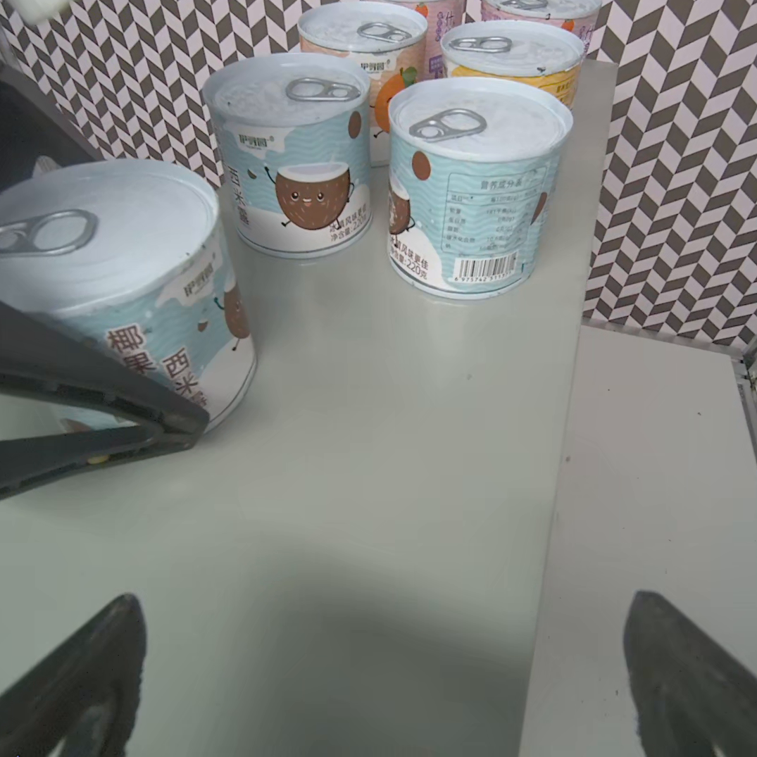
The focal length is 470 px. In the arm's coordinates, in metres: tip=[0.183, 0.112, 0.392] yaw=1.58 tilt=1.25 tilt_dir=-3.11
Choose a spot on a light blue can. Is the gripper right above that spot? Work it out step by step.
Light blue can: at (479, 133)
Spot straight below the gripper: (379, 679)
Offset right in the image ≈ 0.043 m
Offset up in the image ≈ 0.156 m
Image right, in the arm's axes = (cos(yaw), sin(yaw)) = (cos(1.58), sin(1.58)) = (-0.009, 1.000)
Image up, in the arm's axes = (-sin(yaw), cos(yaw)) = (-1.000, -0.009)
Move = offset right × image right + offset up × image up = 0.043 × (-0.009, 1.000) + 0.156 × (-1.000, -0.009) = (-0.156, 0.042) m
Target = tip + move = (0.183, 0.112) + (-0.156, 0.042) = (0.027, 0.154) m
Length of the move = √((-0.156)² + 0.042²) = 0.162 m
Lined up (within 0.02 m)? 0.162 ≥ 0.02, so no
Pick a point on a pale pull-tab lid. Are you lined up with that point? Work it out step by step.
Pale pull-tab lid: at (57, 233)
Spot straight below the gripper: (379, 679)
Offset right in the image ≈ -0.089 m
Offset up in the image ≈ 0.091 m
Image right, in the arm's axes = (cos(yaw), sin(yaw)) = (cos(1.58), sin(1.58)) = (-0.009, 1.000)
Image up, in the arm's axes = (-sin(yaw), cos(yaw)) = (-1.000, -0.009)
Move = offset right × image right + offset up × image up = -0.089 × (-0.009, 1.000) + 0.091 × (-1.000, -0.009) = (-0.090, -0.090) m
Target = tip + move = (0.183, 0.112) + (-0.090, -0.090) = (0.093, 0.022) m
Length of the move = √((-0.090)² + (-0.090)²) = 0.127 m
Lined up (within 0.02 m)? 0.127 ≥ 0.02, so no
